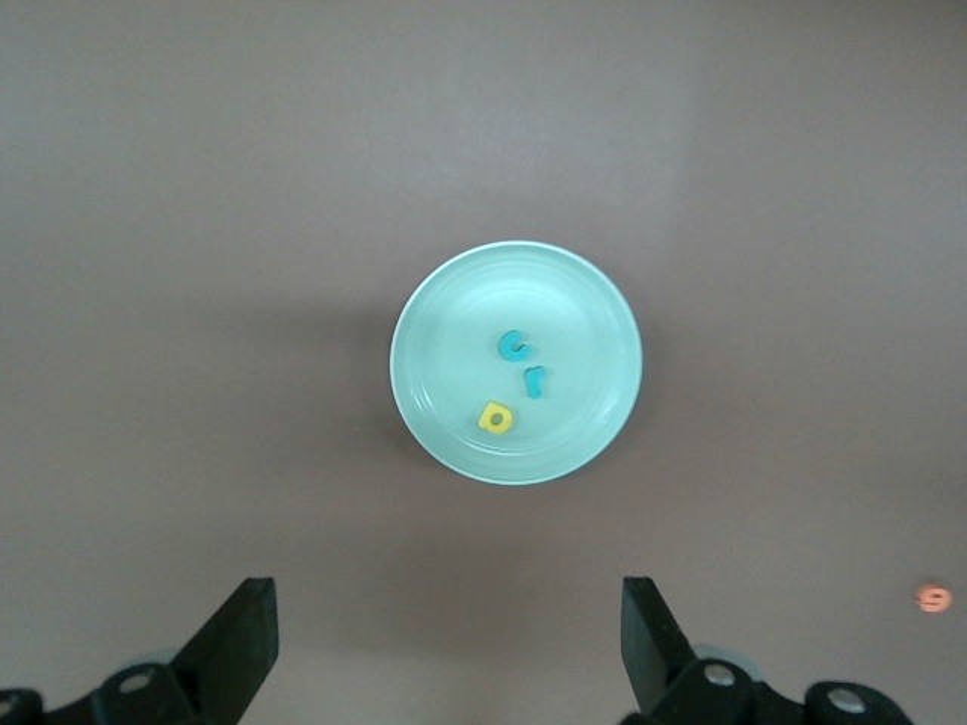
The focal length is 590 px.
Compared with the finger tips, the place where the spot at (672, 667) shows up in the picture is lower.
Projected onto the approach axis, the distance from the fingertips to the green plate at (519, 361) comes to 32cm.
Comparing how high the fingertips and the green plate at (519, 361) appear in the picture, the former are lower.
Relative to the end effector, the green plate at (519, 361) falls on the right.
